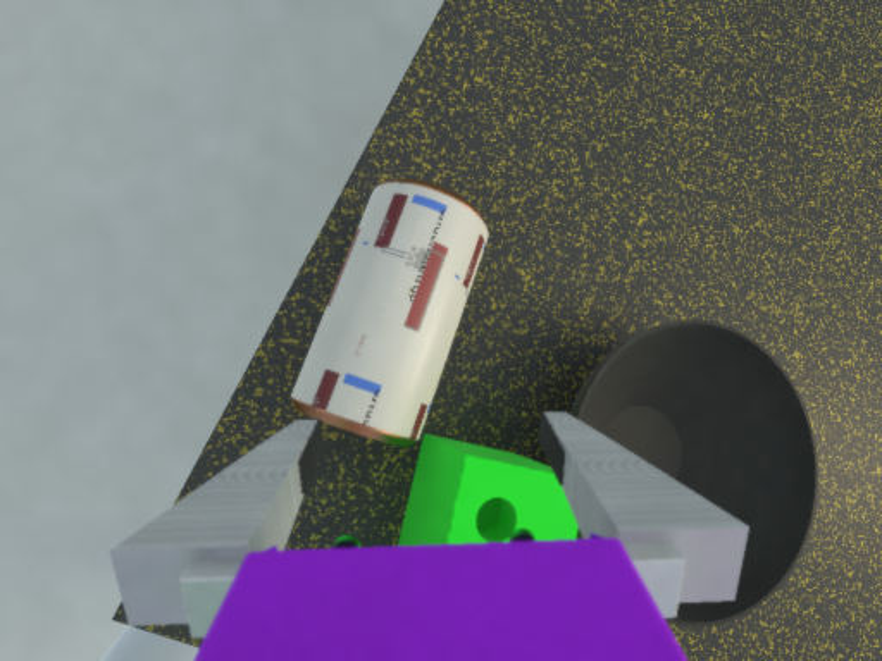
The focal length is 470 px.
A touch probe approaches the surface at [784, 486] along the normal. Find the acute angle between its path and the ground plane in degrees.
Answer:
29°
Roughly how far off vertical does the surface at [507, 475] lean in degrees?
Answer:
90°
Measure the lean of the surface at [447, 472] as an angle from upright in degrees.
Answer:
0°
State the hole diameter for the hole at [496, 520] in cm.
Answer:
1.9 centimeters
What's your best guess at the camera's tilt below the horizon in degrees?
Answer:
74°
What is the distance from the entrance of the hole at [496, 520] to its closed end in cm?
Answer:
1.8 centimeters
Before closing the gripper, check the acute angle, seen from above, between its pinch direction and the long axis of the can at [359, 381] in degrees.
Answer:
69°
